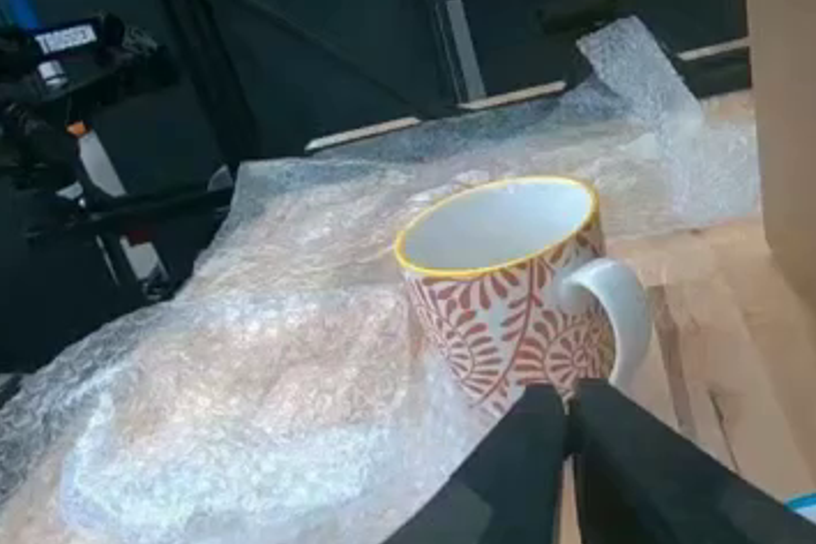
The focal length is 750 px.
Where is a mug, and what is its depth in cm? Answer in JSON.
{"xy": [531, 307], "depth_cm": 26.9}
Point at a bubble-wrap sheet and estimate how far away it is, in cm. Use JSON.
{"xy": [208, 452], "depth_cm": 35.3}
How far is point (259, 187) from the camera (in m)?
0.747
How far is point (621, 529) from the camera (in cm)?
7.9
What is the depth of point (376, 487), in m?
0.319
